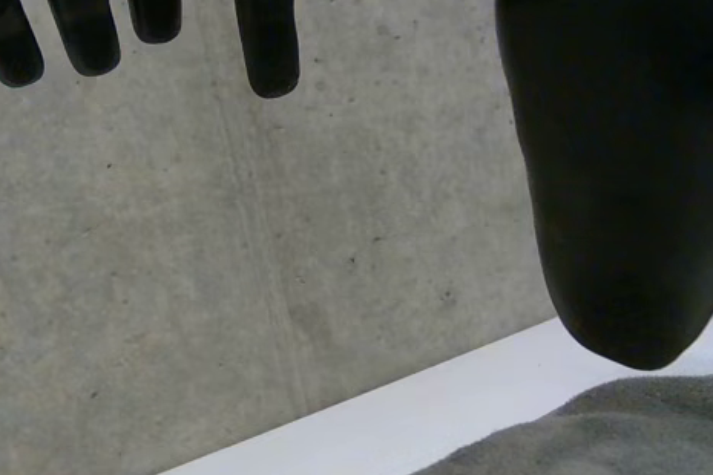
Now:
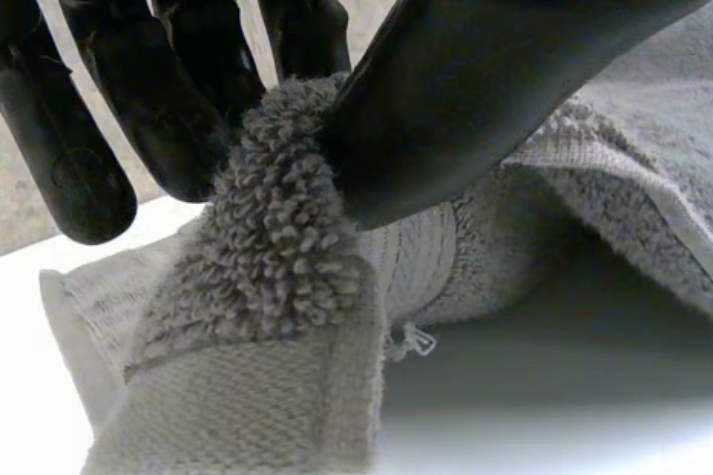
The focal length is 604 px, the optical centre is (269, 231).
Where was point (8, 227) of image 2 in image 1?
out of view
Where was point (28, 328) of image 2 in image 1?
out of view
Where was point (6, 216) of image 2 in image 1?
out of view
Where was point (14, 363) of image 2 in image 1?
out of view
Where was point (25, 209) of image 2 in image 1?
out of view
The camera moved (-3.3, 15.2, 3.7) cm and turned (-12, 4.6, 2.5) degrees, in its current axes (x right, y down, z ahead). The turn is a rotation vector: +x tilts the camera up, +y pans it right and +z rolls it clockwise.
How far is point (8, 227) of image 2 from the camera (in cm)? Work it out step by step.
In image 1: out of view, so can't triangulate
Depth ≈ 56.2 cm
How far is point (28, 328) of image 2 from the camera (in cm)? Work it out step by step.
In image 1: out of view, so can't triangulate
Depth ≈ 39.7 cm
